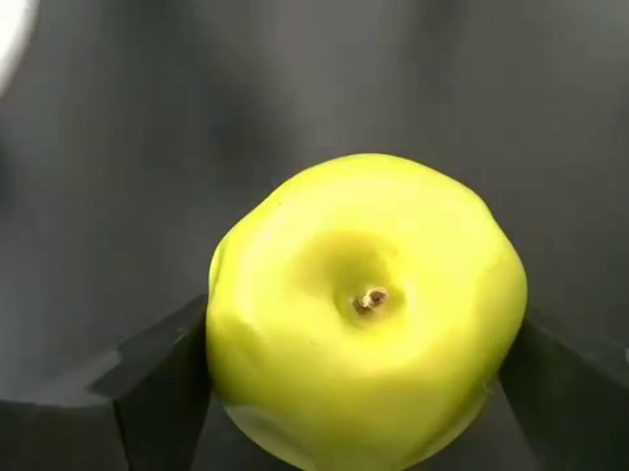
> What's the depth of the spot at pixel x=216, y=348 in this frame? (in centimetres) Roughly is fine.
Maybe 9 centimetres.
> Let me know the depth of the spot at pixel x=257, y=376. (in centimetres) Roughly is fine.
Looks like 8 centimetres.
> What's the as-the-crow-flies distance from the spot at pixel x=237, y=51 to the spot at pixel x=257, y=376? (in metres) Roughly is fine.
It comes to 0.17 metres.
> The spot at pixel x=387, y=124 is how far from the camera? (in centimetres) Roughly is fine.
Maybe 19 centimetres.
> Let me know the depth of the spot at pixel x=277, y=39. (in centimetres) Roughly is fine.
Close to 20 centimetres.
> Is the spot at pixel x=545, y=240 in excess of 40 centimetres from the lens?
no
